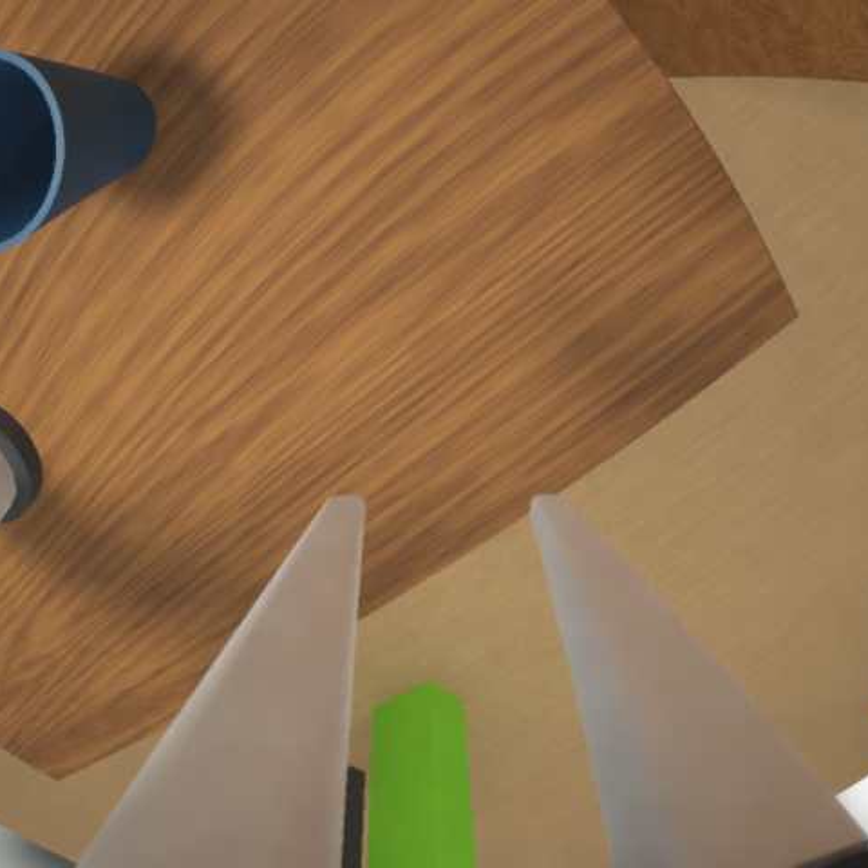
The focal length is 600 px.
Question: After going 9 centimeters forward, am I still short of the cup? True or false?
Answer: True.

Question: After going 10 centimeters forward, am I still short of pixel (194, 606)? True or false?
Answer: True.

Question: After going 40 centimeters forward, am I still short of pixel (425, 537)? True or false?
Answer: False.

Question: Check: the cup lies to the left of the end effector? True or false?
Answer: True.

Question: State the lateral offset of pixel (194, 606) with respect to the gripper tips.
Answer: Left: 16.0 centimeters.

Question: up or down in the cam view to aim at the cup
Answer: Up.

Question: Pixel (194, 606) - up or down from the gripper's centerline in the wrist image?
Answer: Down.

